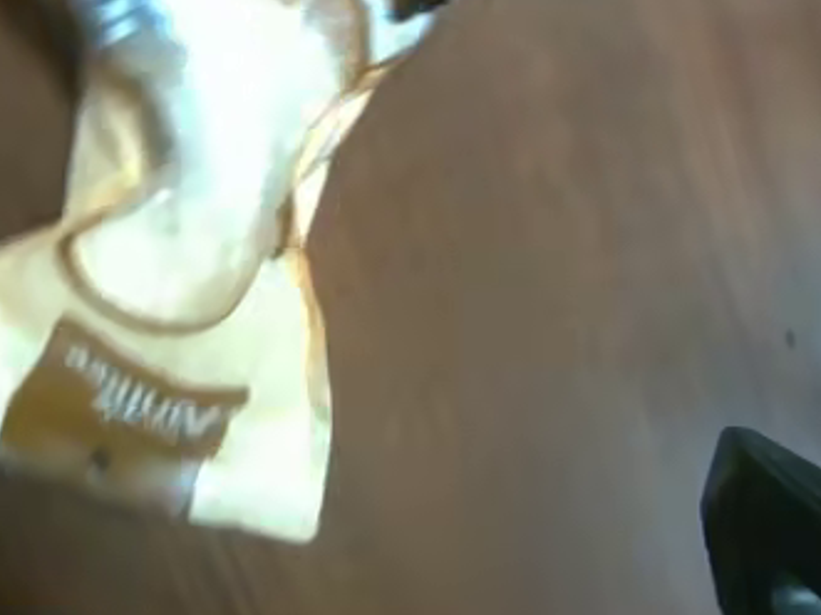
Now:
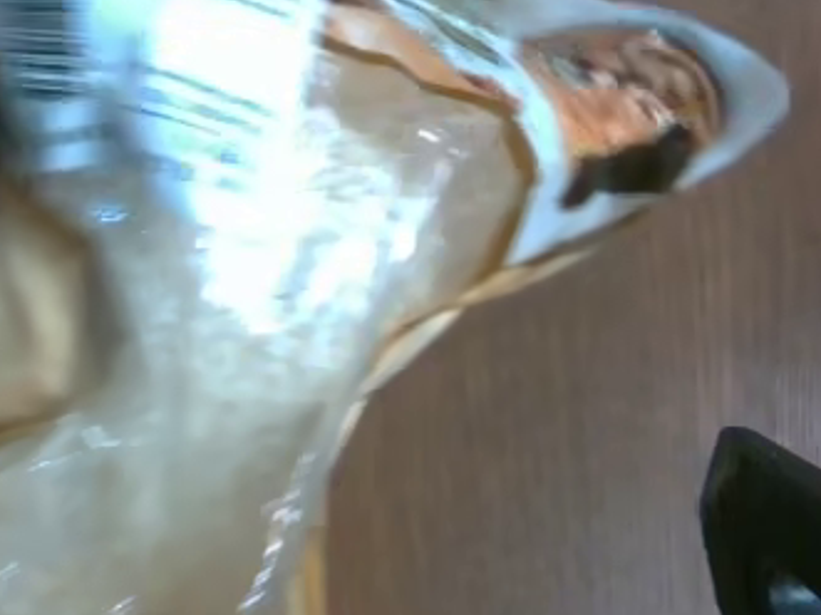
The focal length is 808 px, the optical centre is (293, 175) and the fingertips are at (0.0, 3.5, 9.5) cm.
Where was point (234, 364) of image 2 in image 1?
[231, 143]
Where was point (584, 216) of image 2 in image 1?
[412, 26]
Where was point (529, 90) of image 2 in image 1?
out of view
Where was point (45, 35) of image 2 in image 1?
out of view
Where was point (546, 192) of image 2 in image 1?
[378, 13]
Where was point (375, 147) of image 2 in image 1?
[272, 1]
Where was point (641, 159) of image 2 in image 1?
out of view
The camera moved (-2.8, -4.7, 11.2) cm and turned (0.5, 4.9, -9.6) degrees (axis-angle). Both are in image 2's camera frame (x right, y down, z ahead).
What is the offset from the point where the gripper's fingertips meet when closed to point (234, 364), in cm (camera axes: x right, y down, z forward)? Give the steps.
Same point in image 1: (231, 143)
Lens distortion: small
Without the rotation = (231, 143) rotated by (-0.5, -4.9, 9.6) degrees = (167, 134)
Parallax in y = 134 - 364 = -230 px
Pixels from centre = 134 - 175 = -41 px
Depth = (focal length × move down - pixels from centre × move ahead) / parallax = (808 × (-4.7) - (-41) × 11.2) / (-230) = (-3797.6 - (-459.2)) / (-230) = -3338.4 / (-230) = 14.5 cm
Right of the camera = (x - centre x) × depth / focal length = (234 - 293) × 14.5 / 808 = -1.1 cm
Down from the camera = (y - centre y) × depth / focal length = (364 - 175) × 14.5 / 808 = 3.4 cm
Offset = (right, down, depth) - fingertips = (-1.1, 3.4, 14.5) - (0.0, 3.5, 9.5) = (-1.1, -0.1, 5.0) cm
Between the fingers? no
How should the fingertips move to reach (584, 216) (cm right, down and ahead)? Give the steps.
Same point in image 1: (412, 26)
Lens distortion: small
Without the rotation = (412, 26) rotated by (-0.5, -4.9, 9.6) degrees = (365, 51)
Parallax in x = 365 - 584 = -219 px
Pixels from centre = 365 - 293 = 72 px
Depth = (focal length × move right - pixels from centre × move ahead) / parallax = (808 × (-2.8) - 72 × 11.2) / (-219) = (-2262.4 - 806.4) / (-219) = -3068.8 / (-219) = 14.0 cm
Right of the camera = (x - centre x) × depth / focal length = (584 - 293) × 14.0 / 808 = 5.0 cm
Down from the camera = (y - centre y) × depth / focal length = (216 - 175) × 14.0 / 808 = 0.7 cm
Offset = (right, down, depth) - fingertips = (5.0, 0.7, 14.0) - (0.0, 3.5, 9.5) = (5.0, -2.8, 4.5) cm
Between the fingers? no
